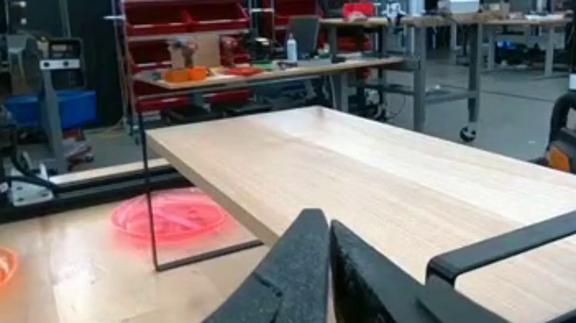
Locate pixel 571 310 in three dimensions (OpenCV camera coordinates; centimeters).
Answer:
(9.6, 5.0, 18.4)

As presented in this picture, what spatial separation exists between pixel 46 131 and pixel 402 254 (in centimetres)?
289.3

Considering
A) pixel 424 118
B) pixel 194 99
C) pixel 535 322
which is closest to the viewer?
pixel 535 322

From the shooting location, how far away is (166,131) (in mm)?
489

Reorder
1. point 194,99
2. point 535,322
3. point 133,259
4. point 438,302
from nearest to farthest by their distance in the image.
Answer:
point 438,302, point 535,322, point 133,259, point 194,99

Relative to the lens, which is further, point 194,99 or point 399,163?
point 194,99

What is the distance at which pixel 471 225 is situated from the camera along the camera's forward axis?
25.9 cm

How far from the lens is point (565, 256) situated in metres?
0.22

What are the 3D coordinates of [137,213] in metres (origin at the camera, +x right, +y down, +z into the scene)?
(-0.192, 0.066, 0.668)

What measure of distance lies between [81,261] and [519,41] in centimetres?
585.0

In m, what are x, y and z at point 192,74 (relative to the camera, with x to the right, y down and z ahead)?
(-0.562, -0.513, 3.081)

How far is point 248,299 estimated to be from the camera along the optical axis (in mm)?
69

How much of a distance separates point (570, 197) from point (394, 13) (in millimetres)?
3338

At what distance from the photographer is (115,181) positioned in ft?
2.52

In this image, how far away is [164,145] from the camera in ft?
1.45

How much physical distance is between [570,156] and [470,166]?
1836 millimetres

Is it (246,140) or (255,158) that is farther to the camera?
(246,140)

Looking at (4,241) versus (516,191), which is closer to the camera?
(516,191)

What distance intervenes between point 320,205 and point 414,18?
3357 mm

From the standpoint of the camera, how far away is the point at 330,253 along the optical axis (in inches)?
3.54

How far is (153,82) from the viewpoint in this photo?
9.903 ft

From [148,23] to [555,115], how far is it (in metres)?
2.61

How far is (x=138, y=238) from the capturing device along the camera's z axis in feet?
2.02
